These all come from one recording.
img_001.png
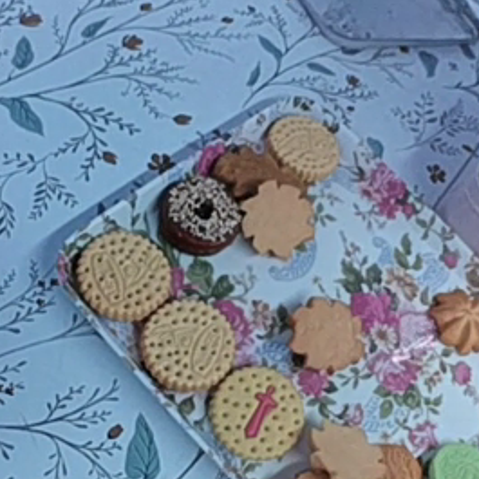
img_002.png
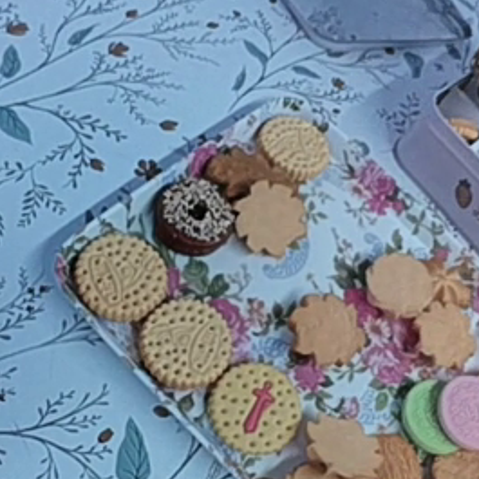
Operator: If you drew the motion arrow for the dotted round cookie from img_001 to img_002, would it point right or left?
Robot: right
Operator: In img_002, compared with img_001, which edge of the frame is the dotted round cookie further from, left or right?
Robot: left
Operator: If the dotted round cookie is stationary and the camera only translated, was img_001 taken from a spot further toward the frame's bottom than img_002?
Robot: no
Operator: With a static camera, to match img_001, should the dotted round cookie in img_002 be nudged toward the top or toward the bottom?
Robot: toward the bottom
